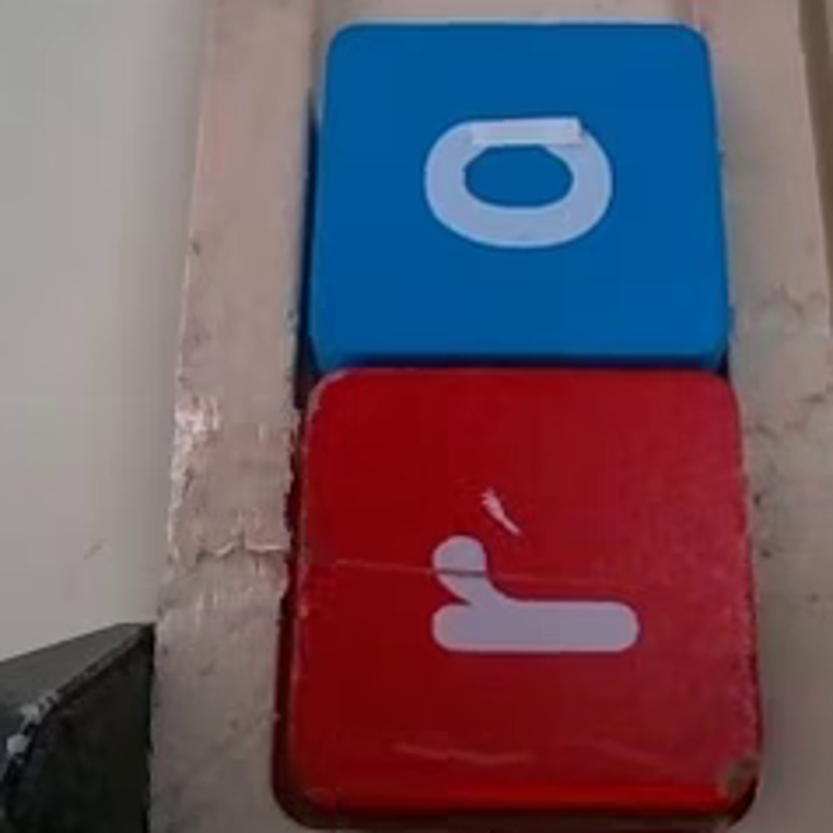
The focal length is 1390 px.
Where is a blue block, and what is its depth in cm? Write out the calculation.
Pixel: (512, 176)
Edges: (316, 197), (719, 197)
Span in pixels = 719 − 316 = 403 px
Actual span ≈ 3.0 cm
Distance from the camera = focal length × actual span / span in pixels = 1390 × 3.0 / 403 = 10.3 cm
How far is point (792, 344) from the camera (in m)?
0.10
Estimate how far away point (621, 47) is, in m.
0.11
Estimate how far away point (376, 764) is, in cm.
8.7
